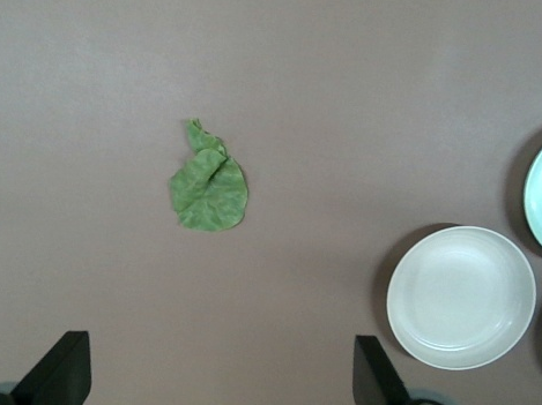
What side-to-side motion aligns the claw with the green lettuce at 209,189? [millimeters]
44 millimeters to the left, more or less.

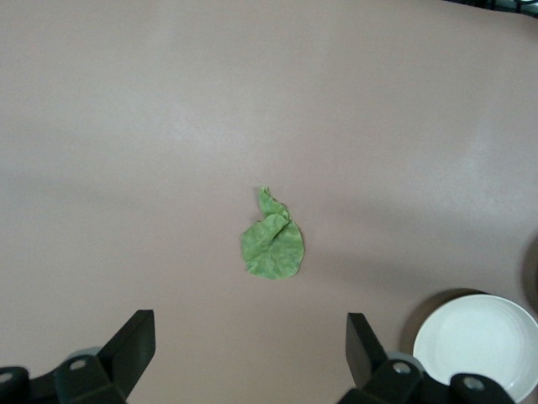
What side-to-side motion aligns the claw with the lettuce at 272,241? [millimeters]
11 millimeters to the right, more or less.

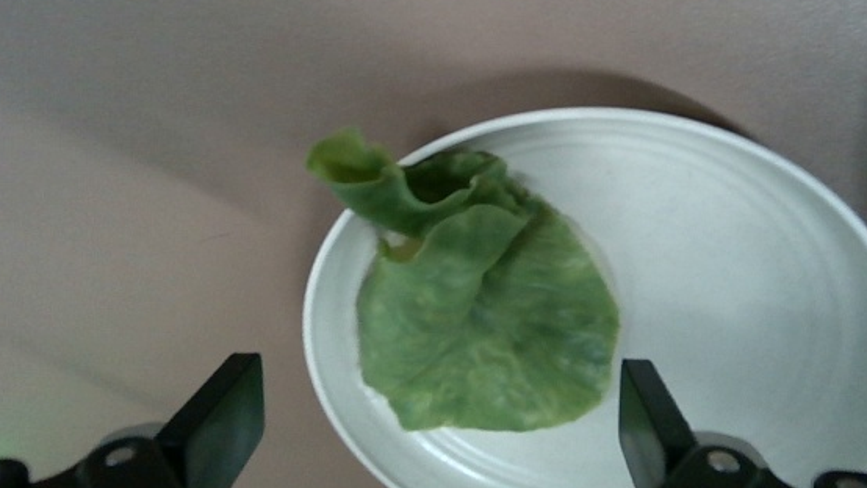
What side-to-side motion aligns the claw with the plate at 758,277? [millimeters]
102 millimeters to the right, more or less.

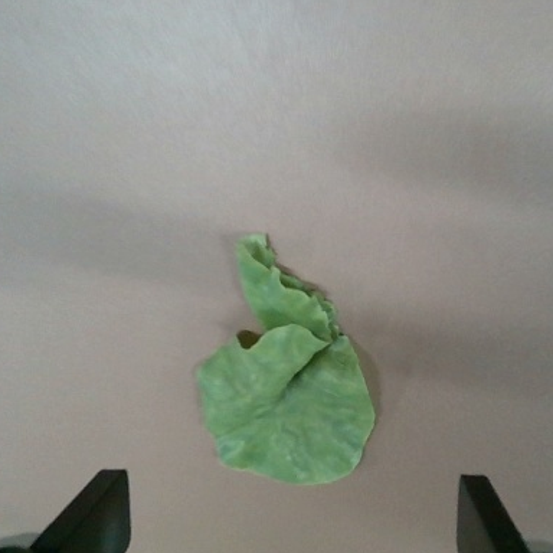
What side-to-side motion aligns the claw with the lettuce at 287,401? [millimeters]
14 millimeters to the left, more or less.

